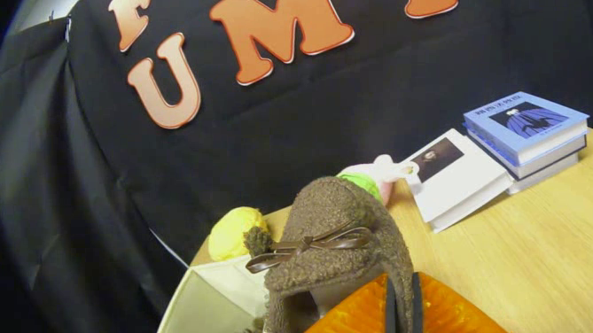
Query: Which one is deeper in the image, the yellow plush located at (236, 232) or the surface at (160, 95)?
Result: The surface at (160, 95), it's more distant.
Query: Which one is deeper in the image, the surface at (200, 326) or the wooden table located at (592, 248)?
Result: The surface at (200, 326), it's more distant.
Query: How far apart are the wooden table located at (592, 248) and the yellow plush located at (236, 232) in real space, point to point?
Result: 69.6 cm or so.
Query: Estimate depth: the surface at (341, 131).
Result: Close to 81.6 cm.
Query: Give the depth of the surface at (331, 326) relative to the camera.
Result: It's 9.5 cm away.
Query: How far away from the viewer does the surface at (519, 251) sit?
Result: 28.4 cm from the camera.
